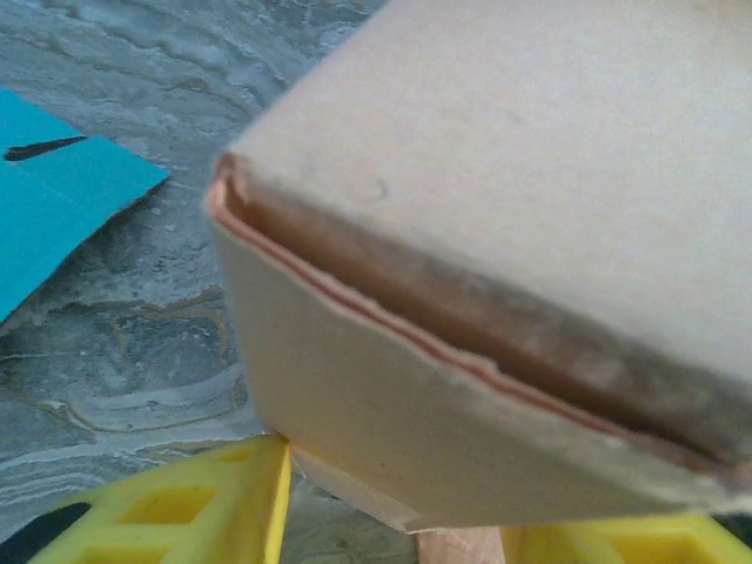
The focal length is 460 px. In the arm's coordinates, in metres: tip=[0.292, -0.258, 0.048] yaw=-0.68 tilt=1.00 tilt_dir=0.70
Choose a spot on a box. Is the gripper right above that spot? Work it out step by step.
Box: pixel (530, 178)
Spot straight below the gripper: (388, 456)
Gap right in the picture ≈ -0.010 m (as if seen from straight overhead; perspective puts the point's pixel right of the landing spot)
Gap up in the picture ≈ 0.009 m
Picture right, in the arm's axes = (cos(yaw), sin(yaw)) = (cos(-0.68), sin(-0.68)) = (0.778, -0.629)
Picture up, in the arm's axes = (-sin(yaw), cos(yaw)) = (0.629, 0.778)
Move = gap right · picture right + gap up · picture up = -0.010 · (0.778, -0.629) + 0.009 · (0.629, 0.778) = (-0.002, 0.013) m
Goal = tip + move = (0.292, -0.258) + (-0.002, 0.013) = (0.290, -0.245) m
Length of the move = √((-0.002)² + 0.013²) = 0.013 m
Lined up (within 0.02 m)? 0.013 < 0.02, so yes
